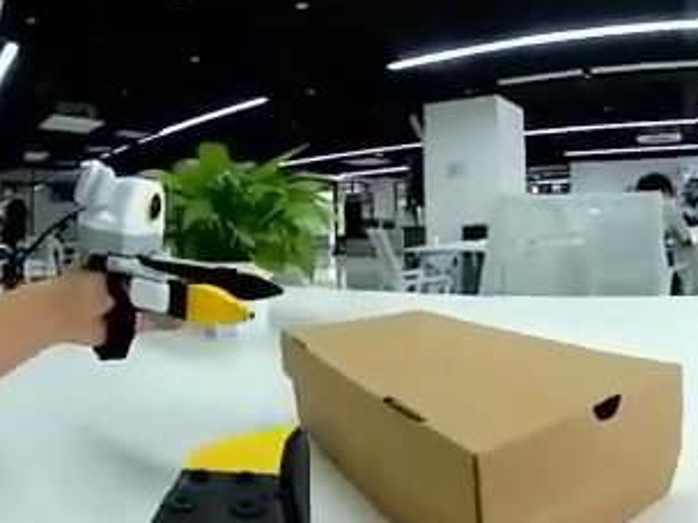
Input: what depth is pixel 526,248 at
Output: Roughly 1.147 m.
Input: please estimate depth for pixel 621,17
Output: Roughly 3.026 m.
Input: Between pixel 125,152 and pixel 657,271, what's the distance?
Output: Roughly 6.745 m.
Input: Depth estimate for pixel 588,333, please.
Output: Roughly 0.683 m.
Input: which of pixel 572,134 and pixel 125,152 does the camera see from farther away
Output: Pixel 125,152.
